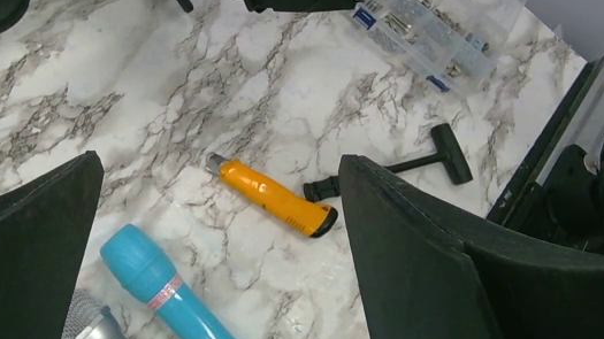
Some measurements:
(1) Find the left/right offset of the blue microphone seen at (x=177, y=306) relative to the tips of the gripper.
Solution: About 4.7 cm to the left, I think.
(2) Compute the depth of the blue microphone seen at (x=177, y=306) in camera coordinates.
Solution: It's 37.3 cm away.
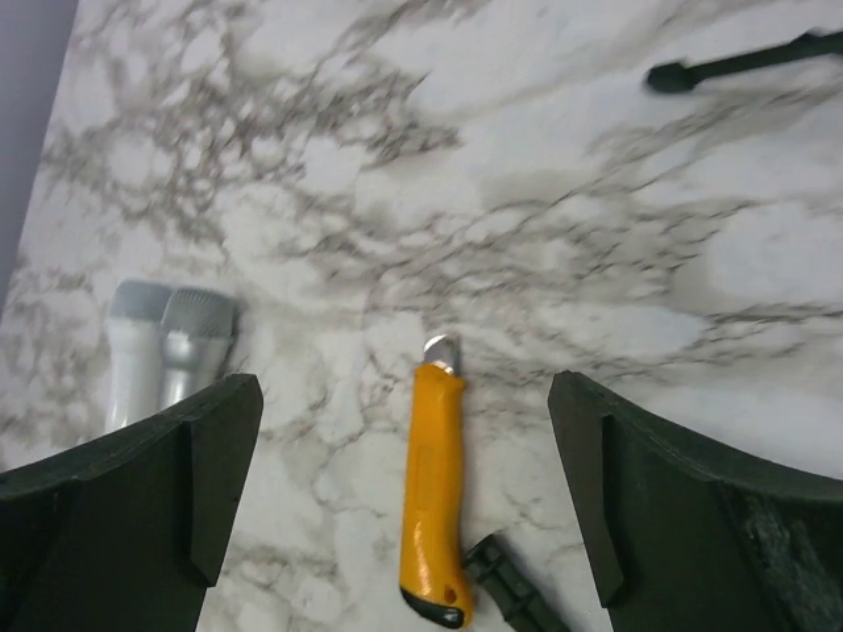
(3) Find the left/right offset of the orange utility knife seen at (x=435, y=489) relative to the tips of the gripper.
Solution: About 1.1 cm to the right, I think.
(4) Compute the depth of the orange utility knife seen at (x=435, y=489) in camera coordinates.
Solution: It's 25.7 cm away.
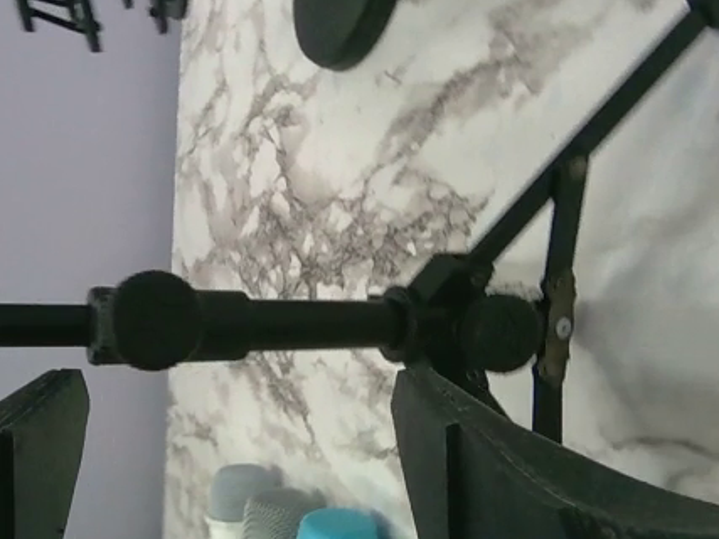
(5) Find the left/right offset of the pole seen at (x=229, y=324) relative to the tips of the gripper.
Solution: About 0.3 cm to the left, I think.
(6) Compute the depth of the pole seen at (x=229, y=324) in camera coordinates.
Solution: It's 16.0 cm away.
